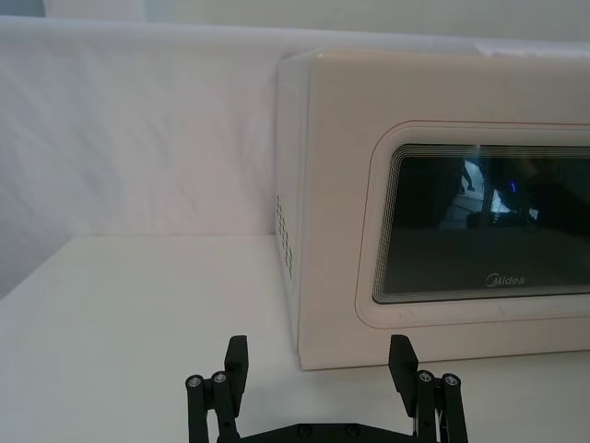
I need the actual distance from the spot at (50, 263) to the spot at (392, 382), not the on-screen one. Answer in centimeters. Straight line: 44.1 centimeters.
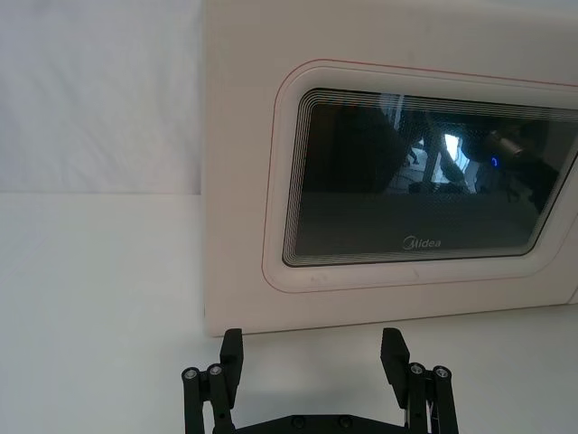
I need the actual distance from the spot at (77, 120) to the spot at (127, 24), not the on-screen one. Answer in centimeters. Straight line: 13.9 centimeters.
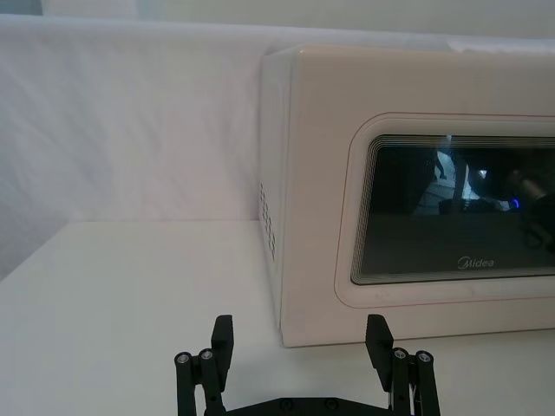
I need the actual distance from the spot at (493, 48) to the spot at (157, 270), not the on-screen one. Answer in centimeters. Straight line: 57.7 centimeters.
